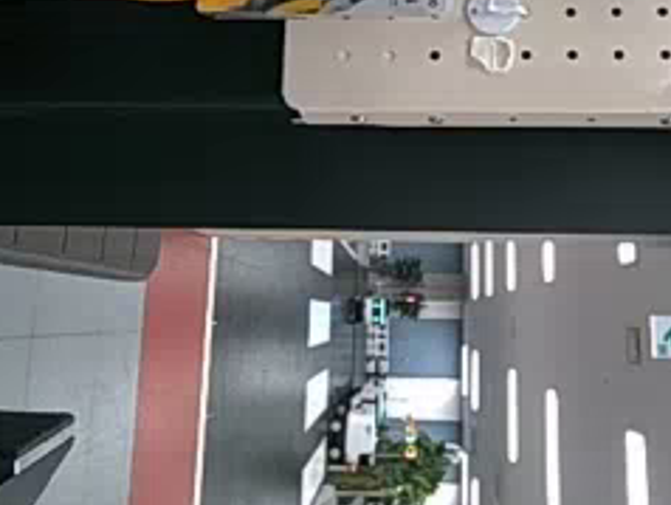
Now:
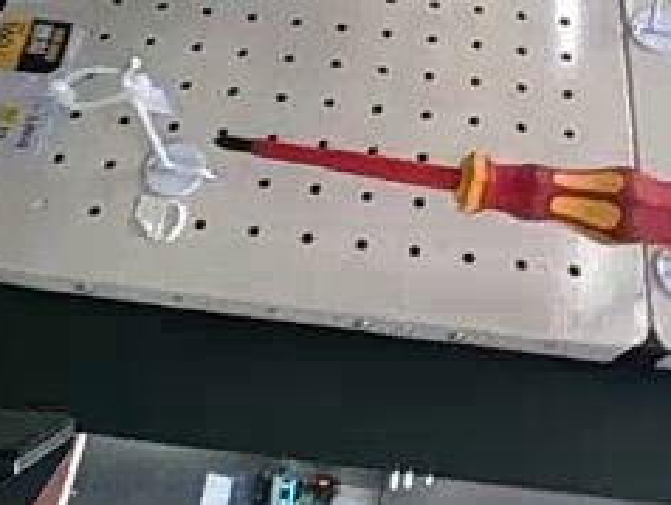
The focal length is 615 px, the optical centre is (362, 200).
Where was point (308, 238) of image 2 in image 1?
[619, 54]
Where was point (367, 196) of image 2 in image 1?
[663, 12]
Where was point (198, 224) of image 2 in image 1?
[525, 54]
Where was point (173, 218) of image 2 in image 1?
[505, 53]
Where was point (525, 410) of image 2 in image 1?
out of view
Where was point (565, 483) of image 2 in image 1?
out of view
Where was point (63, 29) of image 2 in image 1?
out of view
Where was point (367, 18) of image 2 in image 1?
out of view
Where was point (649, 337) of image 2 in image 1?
out of view
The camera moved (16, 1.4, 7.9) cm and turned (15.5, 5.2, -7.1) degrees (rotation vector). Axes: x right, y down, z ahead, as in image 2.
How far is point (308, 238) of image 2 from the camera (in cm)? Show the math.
Same point in image 1: (619, 54)
Lens distortion: small
Without the rotation = (619, 54) rotated by (-15.5, -5.2, 7.1) degrees = (556, 252)
Parallax in x = 556 - 308 = 248 px
Pixels from centre = 556 - 362 = 194 px
Depth = (focal length × move right - pixels from centre × move ahead) / parallax = (615 × 16 - 194 × 7.9) / 248 = (9840 - 1532.6) / 248 = 8307.4 / 248 = 33.5 cm
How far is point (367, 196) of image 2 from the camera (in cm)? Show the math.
Same point in image 1: (663, 12)
Lens distortion: small
Without the rotation = (663, 12) rotated by (-15.5, -5.2, 7.1) degrees = (597, 219)
Parallax in x = 597 - 367 = 230 px
Pixels from centre = 597 - 362 = 235 px
Depth = (focal length × move right - pixels from centre × move ahead) / parallax = (615 × 16 - 235 × 7.9) / 230 = (9840 - 1856.5) / 230 = 7983.5 / 230 = 34.7 cm
